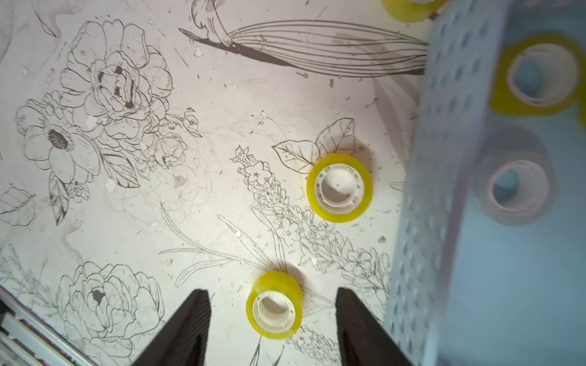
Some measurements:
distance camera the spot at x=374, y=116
186 mm

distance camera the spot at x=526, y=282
200 mm

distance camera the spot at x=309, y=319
225 mm

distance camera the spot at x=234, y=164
201 mm

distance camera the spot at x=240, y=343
237 mm

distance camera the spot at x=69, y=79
197 mm

